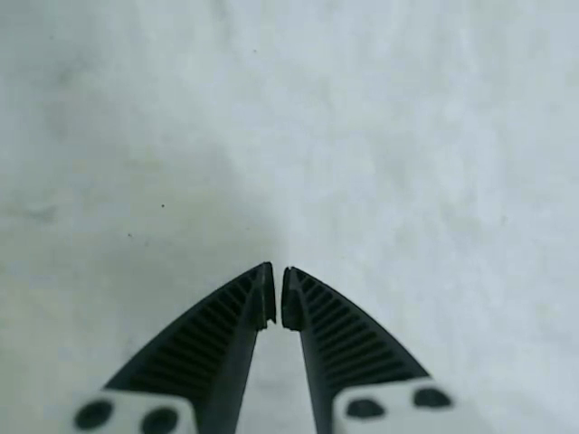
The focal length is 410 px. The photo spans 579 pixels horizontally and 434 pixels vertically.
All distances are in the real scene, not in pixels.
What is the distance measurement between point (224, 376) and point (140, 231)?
0.210 ft

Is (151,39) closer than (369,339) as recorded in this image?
No

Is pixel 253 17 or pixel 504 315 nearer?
pixel 253 17

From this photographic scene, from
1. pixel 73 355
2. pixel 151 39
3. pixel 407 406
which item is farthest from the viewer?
pixel 73 355

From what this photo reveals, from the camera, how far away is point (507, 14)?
0.109m

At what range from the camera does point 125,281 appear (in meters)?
0.138

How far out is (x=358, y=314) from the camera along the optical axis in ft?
0.340

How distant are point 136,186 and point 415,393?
0.099m

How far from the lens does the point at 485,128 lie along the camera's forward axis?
117mm

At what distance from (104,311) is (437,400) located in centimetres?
11.4

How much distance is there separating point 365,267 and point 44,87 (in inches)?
4.39

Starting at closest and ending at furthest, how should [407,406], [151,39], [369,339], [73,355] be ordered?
[407,406] → [369,339] → [151,39] → [73,355]

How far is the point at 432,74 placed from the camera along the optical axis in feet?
0.374

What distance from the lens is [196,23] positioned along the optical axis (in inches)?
4.47

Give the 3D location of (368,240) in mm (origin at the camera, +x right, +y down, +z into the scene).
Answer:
(22, 7, 129)

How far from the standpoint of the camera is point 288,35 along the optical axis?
4.46 inches

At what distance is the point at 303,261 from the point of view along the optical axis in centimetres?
13.2

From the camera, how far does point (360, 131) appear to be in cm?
11.9

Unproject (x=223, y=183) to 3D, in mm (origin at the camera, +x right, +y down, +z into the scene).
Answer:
(-23, -10, 126)

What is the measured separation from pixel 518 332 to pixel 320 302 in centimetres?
7.3

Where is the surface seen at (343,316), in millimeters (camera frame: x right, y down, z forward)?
(11, 25, 103)

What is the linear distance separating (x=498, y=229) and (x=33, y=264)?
0.152 m

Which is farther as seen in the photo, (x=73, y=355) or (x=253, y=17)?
(x=73, y=355)
